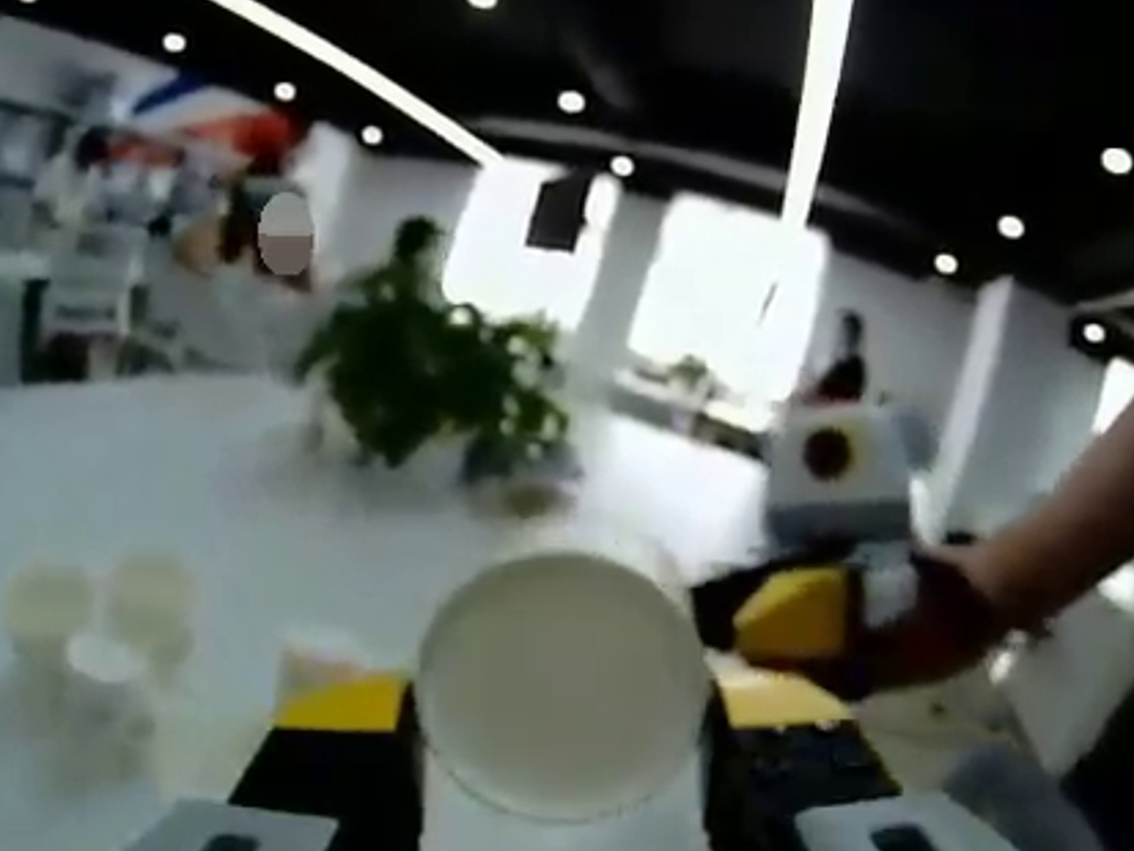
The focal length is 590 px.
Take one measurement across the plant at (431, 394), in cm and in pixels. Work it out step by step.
Actual size ≈ 25.2 cm
Edges: (379, 456), (497, 319)
Size in the image = √((497 - 379)² + (456 - 319)²) = 181 px
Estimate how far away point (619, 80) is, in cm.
387.3
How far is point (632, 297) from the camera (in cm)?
572.6
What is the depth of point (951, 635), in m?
0.235
